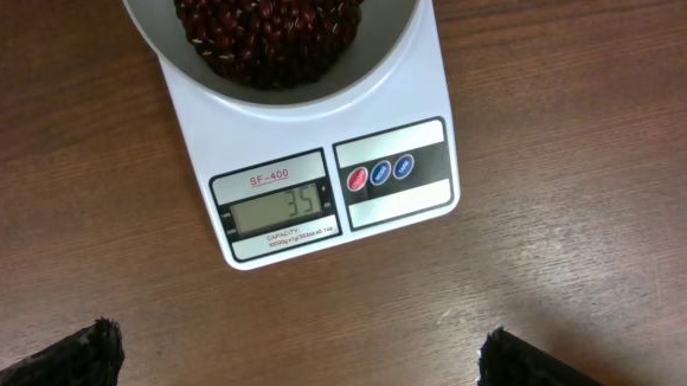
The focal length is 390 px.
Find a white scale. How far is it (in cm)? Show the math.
Pixel: (320, 187)
Endpoints: (183, 135), (447, 88)
Span in the image = √((447 - 183)² + (135 - 88)²) = 268 px
Actual span ≈ 15.2 cm
Depth = focal length · actual span / span in the image = 390 · 15.2 / 268 = 22.1 cm
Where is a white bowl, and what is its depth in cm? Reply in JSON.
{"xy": [390, 52], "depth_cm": 15.2}
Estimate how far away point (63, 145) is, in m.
0.23
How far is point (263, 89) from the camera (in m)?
0.19
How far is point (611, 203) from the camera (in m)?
0.27
